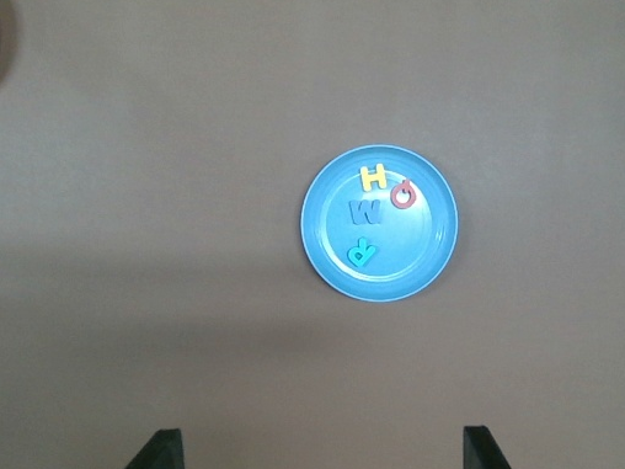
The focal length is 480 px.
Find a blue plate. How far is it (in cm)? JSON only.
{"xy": [379, 212], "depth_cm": 61.7}
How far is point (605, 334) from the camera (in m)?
0.635
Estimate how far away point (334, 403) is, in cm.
65.1
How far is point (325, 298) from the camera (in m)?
0.636
